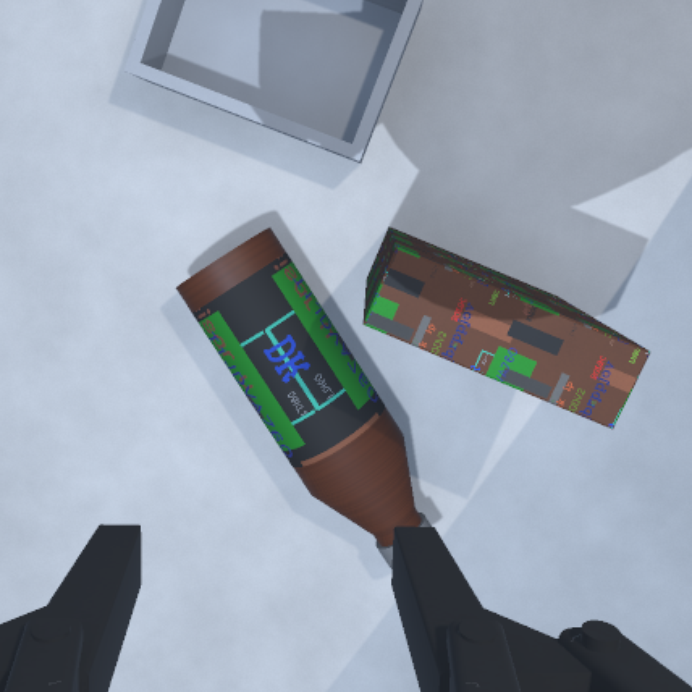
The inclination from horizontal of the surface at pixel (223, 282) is 1°.
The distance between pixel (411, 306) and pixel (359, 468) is 13 centimetres.
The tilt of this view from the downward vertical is 11°.
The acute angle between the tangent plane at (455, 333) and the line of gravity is 90°.
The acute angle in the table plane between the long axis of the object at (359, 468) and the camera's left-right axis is 58°.
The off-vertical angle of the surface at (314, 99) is 90°.
